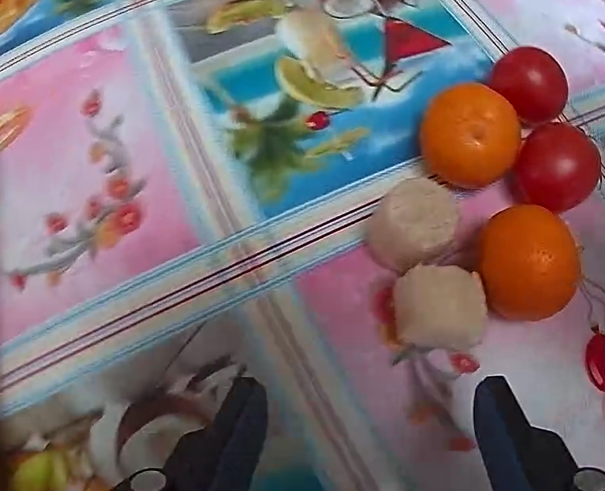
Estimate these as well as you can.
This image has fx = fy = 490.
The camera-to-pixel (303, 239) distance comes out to 160mm.
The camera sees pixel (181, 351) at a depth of 145mm.
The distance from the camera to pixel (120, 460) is 130mm.
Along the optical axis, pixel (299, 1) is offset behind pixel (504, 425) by 120mm.
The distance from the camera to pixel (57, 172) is 172mm.
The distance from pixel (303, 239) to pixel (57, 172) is 101mm.
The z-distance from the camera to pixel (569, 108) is 187mm.
